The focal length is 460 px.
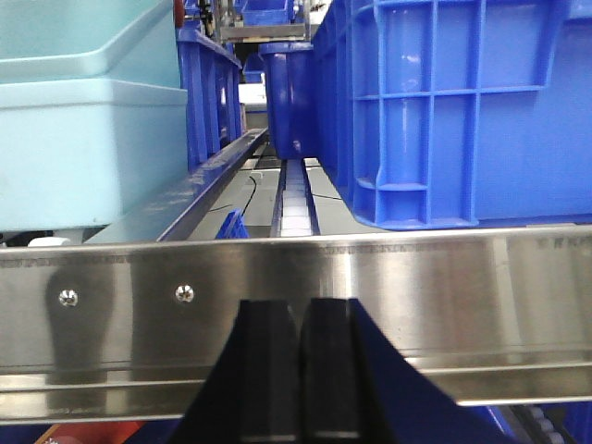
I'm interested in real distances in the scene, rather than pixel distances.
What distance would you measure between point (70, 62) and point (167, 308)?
171 millimetres

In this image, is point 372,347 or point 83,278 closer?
point 372,347

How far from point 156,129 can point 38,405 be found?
248mm

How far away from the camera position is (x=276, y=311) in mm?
102

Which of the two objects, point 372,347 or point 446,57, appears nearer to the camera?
point 372,347

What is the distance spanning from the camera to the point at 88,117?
30.3 cm

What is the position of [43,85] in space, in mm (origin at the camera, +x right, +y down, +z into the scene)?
(-158, -76, 291)

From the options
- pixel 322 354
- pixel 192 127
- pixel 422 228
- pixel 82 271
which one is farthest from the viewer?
pixel 192 127

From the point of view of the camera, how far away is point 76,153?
308 millimetres

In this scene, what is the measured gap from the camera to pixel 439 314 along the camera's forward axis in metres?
0.233

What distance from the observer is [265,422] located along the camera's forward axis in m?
0.070

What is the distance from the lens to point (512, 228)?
214mm

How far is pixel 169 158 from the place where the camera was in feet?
1.518

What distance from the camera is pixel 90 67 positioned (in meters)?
0.295

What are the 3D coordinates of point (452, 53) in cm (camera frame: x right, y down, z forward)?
(8.8, -8.6, 25.9)

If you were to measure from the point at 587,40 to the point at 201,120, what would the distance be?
43.7 cm

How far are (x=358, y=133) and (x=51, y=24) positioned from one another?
38.6 centimetres

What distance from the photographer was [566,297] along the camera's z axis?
0.232m

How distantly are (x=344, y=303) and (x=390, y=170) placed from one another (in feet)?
0.592

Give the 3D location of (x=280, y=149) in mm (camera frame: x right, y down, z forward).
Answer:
(-23, -91, 731)

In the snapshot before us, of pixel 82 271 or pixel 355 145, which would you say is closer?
pixel 82 271

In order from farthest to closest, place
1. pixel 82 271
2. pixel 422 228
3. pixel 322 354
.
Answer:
pixel 422 228 → pixel 82 271 → pixel 322 354

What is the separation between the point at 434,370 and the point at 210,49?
0.527m
